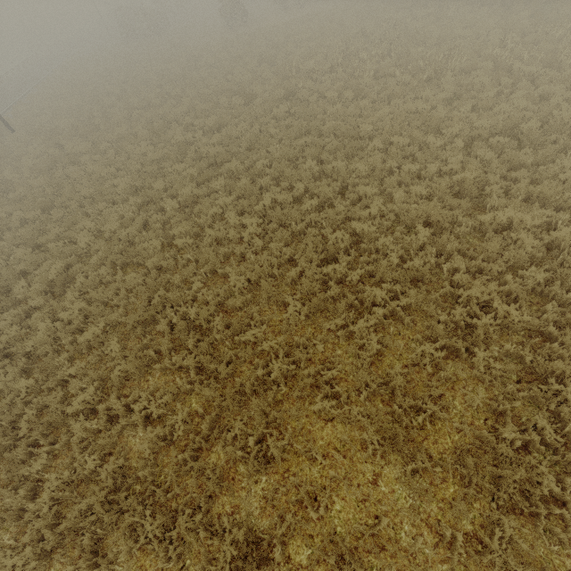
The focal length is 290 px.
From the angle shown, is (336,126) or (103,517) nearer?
(103,517)

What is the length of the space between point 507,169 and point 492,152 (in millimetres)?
719

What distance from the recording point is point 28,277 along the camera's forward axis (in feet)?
32.4

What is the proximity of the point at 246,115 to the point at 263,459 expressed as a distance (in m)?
14.9

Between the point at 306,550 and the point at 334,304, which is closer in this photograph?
the point at 306,550

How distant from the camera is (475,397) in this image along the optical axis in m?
4.83

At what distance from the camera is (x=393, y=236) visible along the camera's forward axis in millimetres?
7840

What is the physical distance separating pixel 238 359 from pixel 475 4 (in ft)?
84.3

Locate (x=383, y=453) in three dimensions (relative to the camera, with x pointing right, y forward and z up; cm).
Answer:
(171, 500, -294)

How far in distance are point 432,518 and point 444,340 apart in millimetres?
2959

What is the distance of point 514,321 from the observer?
584cm

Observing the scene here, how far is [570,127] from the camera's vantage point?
937 centimetres

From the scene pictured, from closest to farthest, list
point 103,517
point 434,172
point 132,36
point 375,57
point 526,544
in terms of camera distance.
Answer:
1. point 526,544
2. point 103,517
3. point 434,172
4. point 375,57
5. point 132,36

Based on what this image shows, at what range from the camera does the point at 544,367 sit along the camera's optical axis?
4883 mm

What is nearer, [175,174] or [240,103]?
[175,174]

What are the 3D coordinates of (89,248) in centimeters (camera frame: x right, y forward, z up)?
(-706, 1029, 133)

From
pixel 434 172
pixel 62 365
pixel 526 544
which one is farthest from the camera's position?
pixel 434 172

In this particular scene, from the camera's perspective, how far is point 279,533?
4445mm

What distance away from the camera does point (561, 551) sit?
391 cm

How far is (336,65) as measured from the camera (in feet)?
51.2

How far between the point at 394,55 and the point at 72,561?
22.4 m
